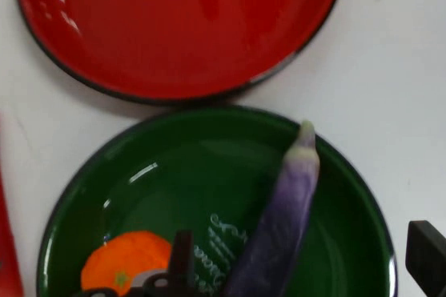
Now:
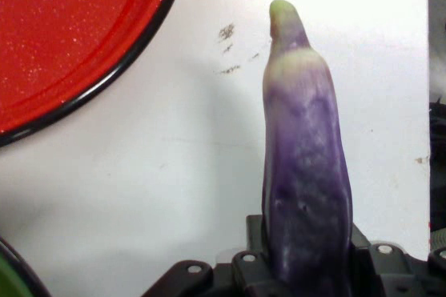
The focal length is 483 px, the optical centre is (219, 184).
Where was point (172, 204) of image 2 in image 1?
[366, 87]
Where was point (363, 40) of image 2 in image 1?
out of view
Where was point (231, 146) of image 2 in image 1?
[390, 43]
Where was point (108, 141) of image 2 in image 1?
[315, 61]
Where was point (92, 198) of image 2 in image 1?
[318, 96]
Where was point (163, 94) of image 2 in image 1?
[338, 24]
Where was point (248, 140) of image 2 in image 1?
[400, 37]
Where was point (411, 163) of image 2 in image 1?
out of view
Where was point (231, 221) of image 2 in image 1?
[406, 87]
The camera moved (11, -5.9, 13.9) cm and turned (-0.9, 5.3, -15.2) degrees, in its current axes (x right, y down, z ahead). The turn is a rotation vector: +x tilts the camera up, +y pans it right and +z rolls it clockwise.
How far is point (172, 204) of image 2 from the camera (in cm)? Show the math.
Match in image 1: (366, 87)
Lens distortion: small
Corrected for the turn = (366, 87) rotated by (0.9, -5.3, 15.2) degrees = (340, 117)
Parallax in x = 340 − 172 = 168 px
Pixels from centre = 340 − 219 = 121 px
Depth = (focal length × move right − pixels from centre × move ahead) / parallax = (483 × 11 − 121 × 13.9) / 168 = (5313 − 1681.9) / 168 = 3631.1 / 168 = 21.6 cm
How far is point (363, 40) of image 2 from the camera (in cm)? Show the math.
Match in image 1: out of view, so can't triangulate
Depth by eye ≈ 24.8 cm
